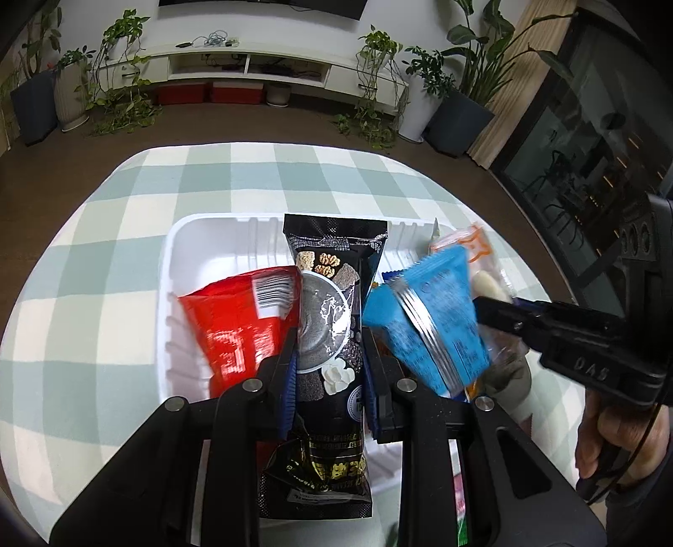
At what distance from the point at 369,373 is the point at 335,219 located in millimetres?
76

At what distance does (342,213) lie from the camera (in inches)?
10.06

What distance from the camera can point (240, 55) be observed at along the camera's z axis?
1170 mm

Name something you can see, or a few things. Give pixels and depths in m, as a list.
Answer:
- red packet [236,324]: 0.115 m
- white tray [198,253]: 0.173 m
- blue packet [429,320]: 0.131 m
- black snack packet [332,320]: 0.100 m
- low TV shelf [253,67]: 1.234 m

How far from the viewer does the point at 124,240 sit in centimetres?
16.4

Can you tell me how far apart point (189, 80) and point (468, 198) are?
1990 mm

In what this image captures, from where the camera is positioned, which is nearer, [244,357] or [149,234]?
[244,357]

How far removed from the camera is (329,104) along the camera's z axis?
1713mm

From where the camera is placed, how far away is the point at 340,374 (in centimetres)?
9.2

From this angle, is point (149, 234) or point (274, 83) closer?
point (149, 234)

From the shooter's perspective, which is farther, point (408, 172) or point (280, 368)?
point (408, 172)

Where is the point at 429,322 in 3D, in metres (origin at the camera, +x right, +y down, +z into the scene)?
(0.055, 0.029, 0.130)

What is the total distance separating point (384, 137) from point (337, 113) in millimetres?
403

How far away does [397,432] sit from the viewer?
0.206 feet

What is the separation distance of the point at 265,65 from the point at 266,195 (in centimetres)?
168.5

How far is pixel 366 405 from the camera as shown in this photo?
0.08m

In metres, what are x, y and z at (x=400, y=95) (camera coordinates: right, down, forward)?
(0.497, -1.192, 1.439)

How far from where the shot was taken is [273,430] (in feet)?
0.20
